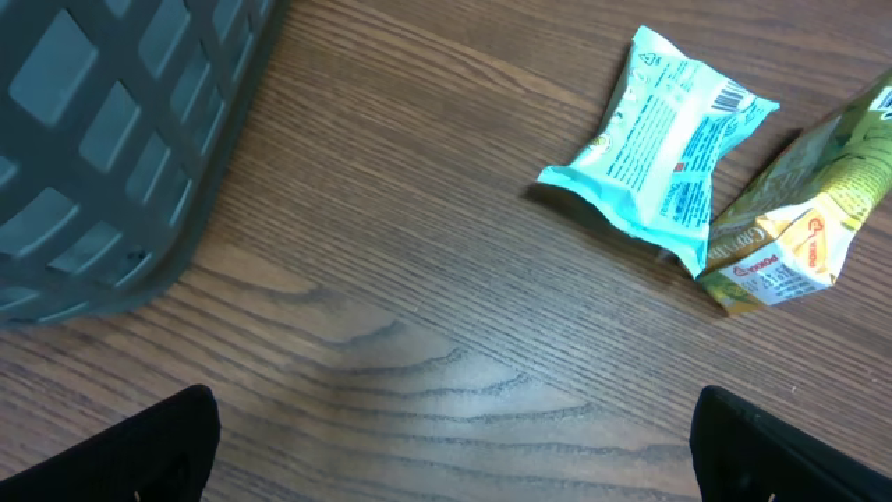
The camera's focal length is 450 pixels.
pointing at the teal packet at (683, 116): required horizontal and vertical move
Tell me briefly.
The move is 12.0 cm right and 3.4 cm up.
How far ahead of the fingertips, along the gripper's axis, is the teal packet at (683, 116)? Tell me briefly.
Around 16.5 cm forward.
